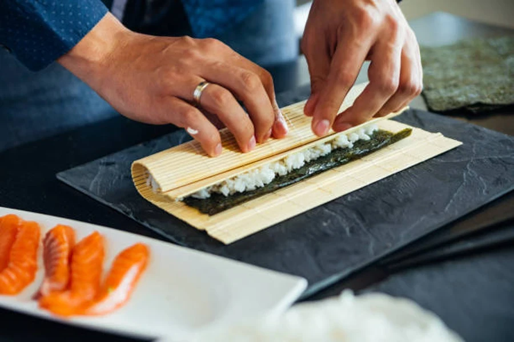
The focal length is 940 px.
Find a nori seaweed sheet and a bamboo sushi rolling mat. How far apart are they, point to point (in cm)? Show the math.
Nori seaweed sheet: pixel (299, 172), depth ≈ 68.1 cm
Bamboo sushi rolling mat: pixel (285, 200), depth ≈ 64.6 cm
Gap across the image ≈ 2.2 cm
Depth gap = 68.1 − 64.6 = 3.5 cm
Straight-line distance = √(gap across the image² + depth gap²) = √(2.2² + 3.5²) = 4.1 cm
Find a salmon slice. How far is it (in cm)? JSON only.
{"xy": [79, 277], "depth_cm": 55.2}
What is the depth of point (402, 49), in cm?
68.6
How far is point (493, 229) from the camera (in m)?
0.600
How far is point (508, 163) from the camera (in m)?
0.681
